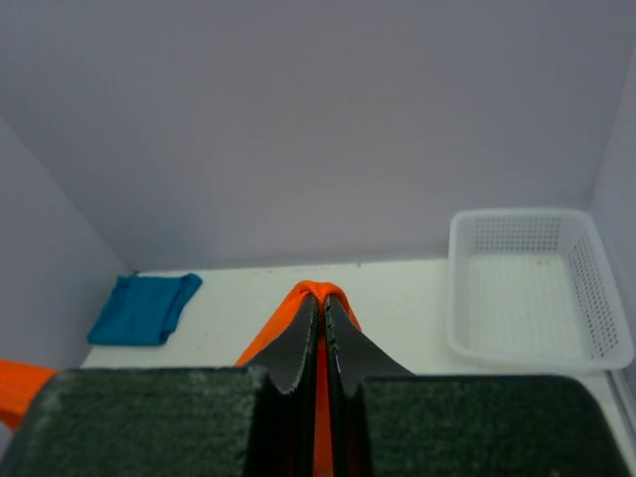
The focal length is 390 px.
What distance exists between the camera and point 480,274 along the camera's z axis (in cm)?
84.6

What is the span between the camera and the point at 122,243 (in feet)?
3.55

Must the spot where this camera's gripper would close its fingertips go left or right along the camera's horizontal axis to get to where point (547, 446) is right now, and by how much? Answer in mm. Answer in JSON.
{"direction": "right", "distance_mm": 19}

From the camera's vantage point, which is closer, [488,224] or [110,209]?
[488,224]

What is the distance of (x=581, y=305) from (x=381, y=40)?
603 millimetres

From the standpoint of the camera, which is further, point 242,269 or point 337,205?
point 242,269

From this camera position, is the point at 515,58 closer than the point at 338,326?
No

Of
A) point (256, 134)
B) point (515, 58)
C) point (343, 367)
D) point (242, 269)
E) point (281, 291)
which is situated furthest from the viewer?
point (242, 269)

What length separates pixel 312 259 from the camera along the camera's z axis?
101.2cm

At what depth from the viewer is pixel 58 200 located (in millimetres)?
947

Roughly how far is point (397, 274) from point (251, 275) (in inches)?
14.77

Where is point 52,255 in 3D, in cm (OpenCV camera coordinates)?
(-65.4, 2.7, 92.2)

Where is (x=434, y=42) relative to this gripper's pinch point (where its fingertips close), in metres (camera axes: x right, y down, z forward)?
(0.174, -0.340, 0.467)

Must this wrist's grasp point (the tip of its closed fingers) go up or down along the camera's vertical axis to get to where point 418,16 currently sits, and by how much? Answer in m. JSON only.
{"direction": "up", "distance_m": 0.369}

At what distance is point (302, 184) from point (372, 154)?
16.7 centimetres

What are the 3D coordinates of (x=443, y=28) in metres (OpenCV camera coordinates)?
(0.183, -0.336, 0.601)

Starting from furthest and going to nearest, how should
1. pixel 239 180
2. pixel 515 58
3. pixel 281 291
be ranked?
pixel 281 291, pixel 239 180, pixel 515 58

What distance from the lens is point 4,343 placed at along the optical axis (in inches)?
31.79

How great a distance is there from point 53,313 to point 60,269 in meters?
0.10

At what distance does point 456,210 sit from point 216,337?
610mm

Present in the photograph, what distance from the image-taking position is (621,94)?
24.79 inches

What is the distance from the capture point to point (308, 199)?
2.873ft

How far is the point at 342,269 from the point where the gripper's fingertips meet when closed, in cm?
81.0

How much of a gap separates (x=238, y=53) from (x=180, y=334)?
25.00 inches

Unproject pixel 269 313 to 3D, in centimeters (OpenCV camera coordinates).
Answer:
(-13.1, 16.0, 91.2)

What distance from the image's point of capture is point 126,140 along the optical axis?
828 millimetres

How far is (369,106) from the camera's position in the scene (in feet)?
2.32
